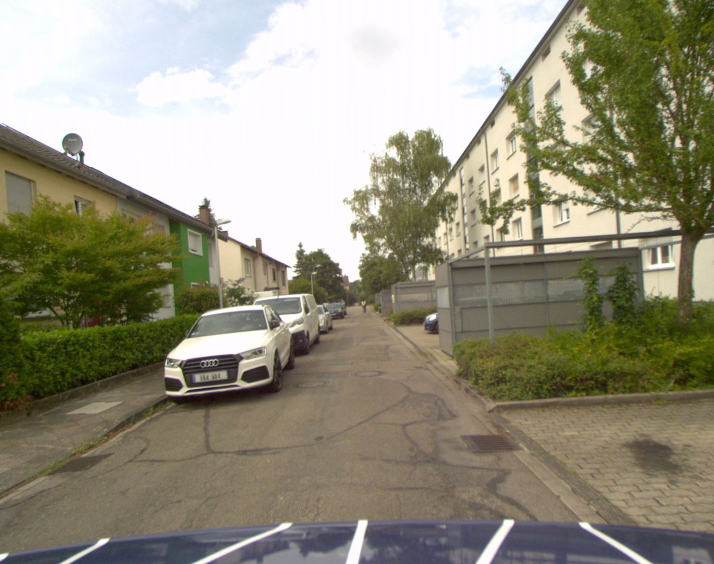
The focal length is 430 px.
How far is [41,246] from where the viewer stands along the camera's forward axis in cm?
907

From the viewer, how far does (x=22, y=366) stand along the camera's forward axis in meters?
6.34

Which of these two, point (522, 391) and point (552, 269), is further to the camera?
point (552, 269)

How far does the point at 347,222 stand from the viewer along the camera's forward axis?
3937 cm

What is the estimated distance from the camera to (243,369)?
6.67 metres

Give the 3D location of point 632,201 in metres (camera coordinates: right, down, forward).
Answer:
(3.45, -1.00, 5.39)

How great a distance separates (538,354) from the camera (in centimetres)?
651

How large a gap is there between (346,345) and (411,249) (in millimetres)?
20882

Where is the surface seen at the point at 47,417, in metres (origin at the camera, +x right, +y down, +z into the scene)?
(-4.77, 2.10, 6.62)

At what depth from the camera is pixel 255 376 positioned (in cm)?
677

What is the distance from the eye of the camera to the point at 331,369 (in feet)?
34.0

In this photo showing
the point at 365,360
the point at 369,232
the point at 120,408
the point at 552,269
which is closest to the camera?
the point at 120,408

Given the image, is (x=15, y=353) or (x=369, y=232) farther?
(x=369, y=232)

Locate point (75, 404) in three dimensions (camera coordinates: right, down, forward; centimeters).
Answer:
(-478, 208, 730)

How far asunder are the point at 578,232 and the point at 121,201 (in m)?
19.6

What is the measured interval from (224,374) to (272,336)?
1.70 metres

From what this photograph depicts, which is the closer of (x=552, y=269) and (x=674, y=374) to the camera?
(x=674, y=374)

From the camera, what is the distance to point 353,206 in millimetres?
35625

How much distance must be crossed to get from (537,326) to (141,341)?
908cm

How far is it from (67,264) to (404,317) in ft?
54.3

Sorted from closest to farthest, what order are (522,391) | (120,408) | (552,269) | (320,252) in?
(522,391) < (120,408) < (552,269) < (320,252)

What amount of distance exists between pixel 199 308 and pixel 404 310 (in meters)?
11.4

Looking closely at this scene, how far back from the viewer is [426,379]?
28.5 feet
